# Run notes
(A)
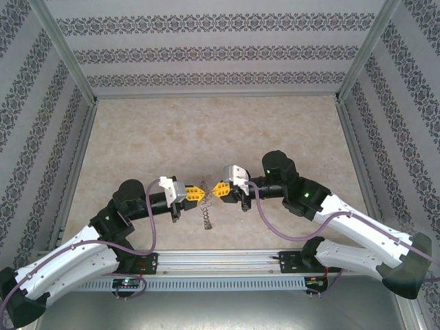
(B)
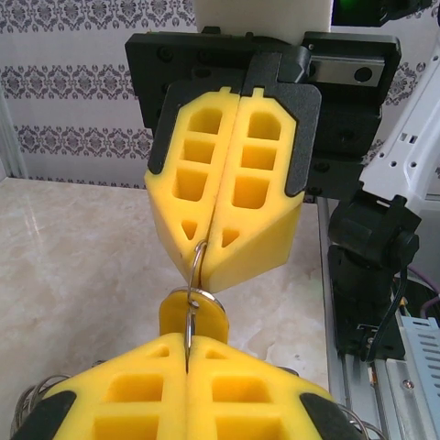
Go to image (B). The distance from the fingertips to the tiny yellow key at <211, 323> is 1.3 cm.
